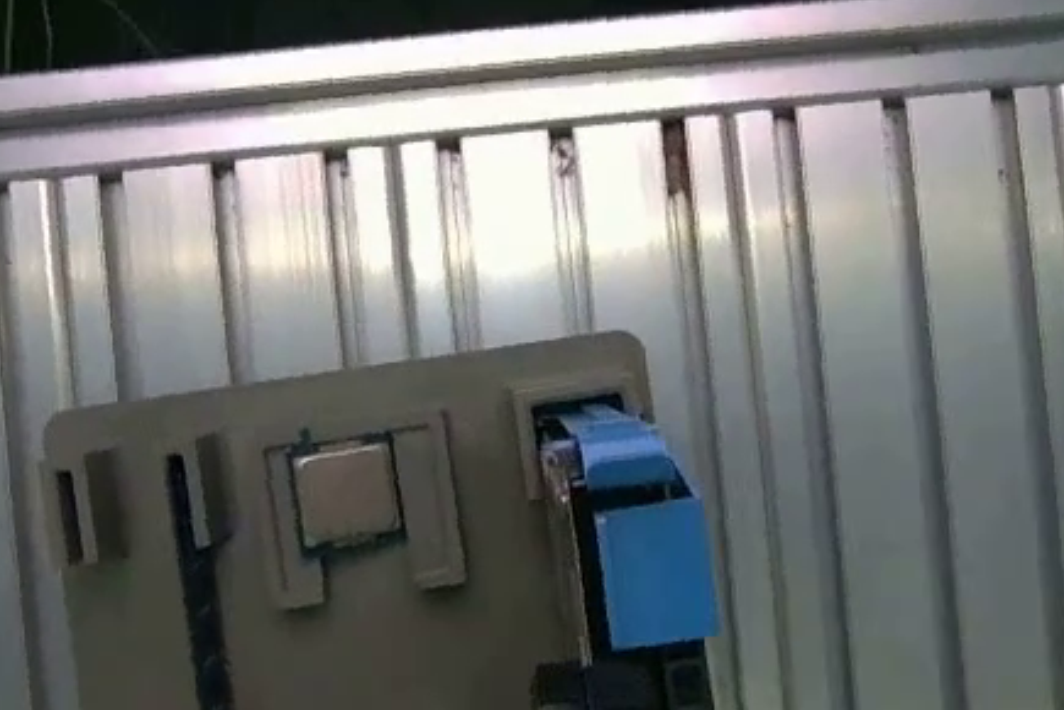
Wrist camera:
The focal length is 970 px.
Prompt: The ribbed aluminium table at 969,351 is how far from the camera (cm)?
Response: 34.7

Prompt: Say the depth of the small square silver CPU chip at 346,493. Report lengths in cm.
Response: 32.1

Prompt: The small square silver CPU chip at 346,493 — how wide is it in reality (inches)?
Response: 1.3

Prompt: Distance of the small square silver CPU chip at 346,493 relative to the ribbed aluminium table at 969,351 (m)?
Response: 0.225

